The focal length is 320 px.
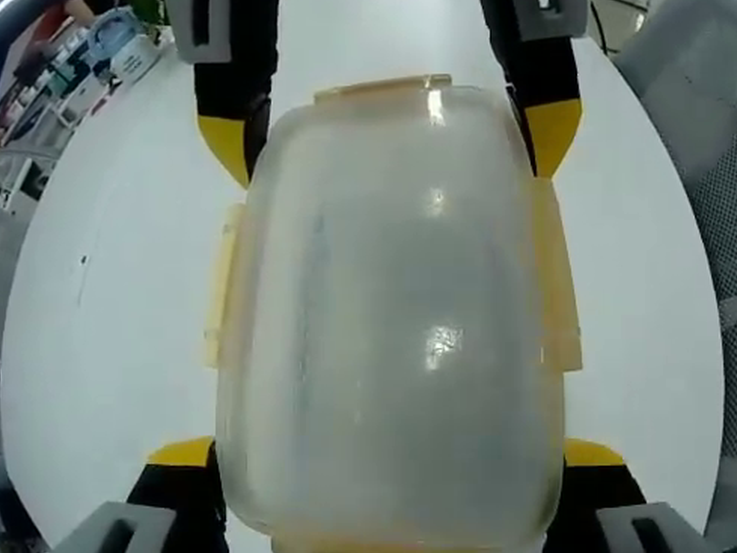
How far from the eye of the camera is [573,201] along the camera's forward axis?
0.526 ft

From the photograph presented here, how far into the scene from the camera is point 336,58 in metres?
0.264

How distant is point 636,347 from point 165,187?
390 millimetres

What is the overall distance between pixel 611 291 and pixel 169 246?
311 millimetres

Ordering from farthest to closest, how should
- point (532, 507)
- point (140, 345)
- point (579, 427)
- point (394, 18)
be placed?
1. point (394, 18)
2. point (140, 345)
3. point (579, 427)
4. point (532, 507)

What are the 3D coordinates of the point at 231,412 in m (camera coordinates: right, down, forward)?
(-0.048, 0.045, 0.094)

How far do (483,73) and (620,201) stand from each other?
0.152 meters

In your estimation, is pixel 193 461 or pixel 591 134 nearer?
pixel 193 461

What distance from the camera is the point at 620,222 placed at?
0.148 metres

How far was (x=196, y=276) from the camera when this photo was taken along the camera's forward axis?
20.6 cm

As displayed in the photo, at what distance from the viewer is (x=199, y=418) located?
6.66 inches

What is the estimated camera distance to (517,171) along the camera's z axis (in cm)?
10.6

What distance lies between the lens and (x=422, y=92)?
120mm

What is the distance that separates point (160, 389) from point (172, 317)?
5.4 centimetres

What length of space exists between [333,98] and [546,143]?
9.1 centimetres

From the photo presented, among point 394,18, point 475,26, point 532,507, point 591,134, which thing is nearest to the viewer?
point 532,507

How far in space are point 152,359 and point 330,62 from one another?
11.97 inches

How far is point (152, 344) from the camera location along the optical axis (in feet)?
0.651

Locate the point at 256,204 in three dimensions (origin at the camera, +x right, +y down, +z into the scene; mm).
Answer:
(-44, -28, 118)

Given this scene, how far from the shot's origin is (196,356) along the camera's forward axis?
0.184 metres

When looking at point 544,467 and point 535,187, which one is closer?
point 544,467

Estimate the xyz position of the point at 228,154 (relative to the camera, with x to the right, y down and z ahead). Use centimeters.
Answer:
(-5.7, -4.9, 11.3)

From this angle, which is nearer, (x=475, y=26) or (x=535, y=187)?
(x=535, y=187)
